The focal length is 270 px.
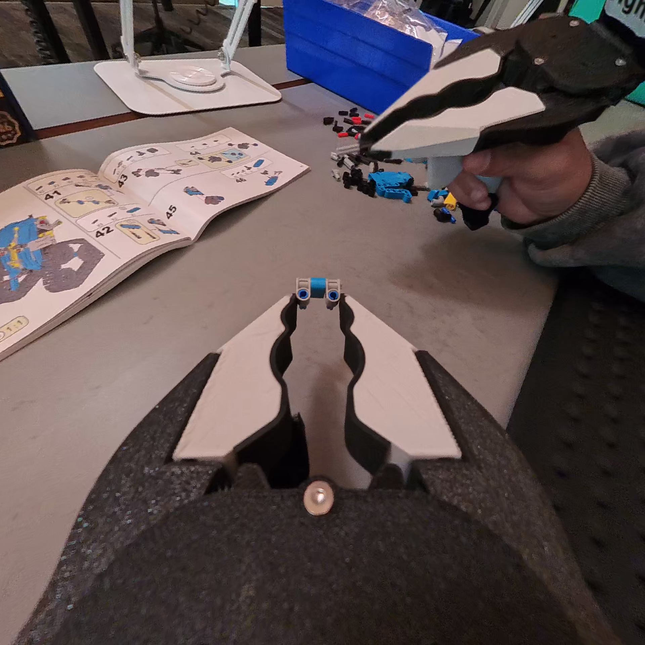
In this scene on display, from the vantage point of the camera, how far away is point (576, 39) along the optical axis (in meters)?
0.168

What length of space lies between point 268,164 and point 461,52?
212 mm

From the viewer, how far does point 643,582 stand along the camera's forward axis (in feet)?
0.450

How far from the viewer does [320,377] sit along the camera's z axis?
0.190m

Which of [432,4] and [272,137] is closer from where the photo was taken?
[272,137]

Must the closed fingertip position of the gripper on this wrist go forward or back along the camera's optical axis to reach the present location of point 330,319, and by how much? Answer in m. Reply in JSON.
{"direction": "forward", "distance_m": 0.066}

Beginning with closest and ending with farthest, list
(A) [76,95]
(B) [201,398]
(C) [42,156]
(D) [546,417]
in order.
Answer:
(B) [201,398] < (D) [546,417] < (C) [42,156] < (A) [76,95]

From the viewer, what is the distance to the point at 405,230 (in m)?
0.299

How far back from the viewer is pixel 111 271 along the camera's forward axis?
0.626 ft

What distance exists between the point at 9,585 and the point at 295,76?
688mm

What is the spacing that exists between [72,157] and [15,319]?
0.201 meters

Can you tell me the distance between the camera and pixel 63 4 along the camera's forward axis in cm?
220.6

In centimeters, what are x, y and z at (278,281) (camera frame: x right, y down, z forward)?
(-3.7, -3.5, 23.1)

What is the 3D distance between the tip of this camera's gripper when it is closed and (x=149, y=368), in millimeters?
121

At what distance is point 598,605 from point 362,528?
0.179 meters

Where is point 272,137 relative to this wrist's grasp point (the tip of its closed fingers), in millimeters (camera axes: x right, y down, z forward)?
(-66, -233, 209)

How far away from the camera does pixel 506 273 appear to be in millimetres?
288

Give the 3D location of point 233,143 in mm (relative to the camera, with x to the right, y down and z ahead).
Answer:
(-110, -220, 333)

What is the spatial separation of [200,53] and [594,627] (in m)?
0.728

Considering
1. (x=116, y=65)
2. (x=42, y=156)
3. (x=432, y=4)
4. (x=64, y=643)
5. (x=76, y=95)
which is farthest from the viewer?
(x=432, y=4)

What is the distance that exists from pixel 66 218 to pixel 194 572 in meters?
0.269

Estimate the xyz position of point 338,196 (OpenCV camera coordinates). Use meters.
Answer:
(0.019, -0.146, 0.314)

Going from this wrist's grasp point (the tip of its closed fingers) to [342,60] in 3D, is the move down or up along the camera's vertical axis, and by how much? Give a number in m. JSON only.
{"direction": "up", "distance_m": 0.411}

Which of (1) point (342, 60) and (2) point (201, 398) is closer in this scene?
(2) point (201, 398)

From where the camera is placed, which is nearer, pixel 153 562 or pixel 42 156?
pixel 153 562

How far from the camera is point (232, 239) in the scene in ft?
0.816

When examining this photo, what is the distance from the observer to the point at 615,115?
74.5 cm
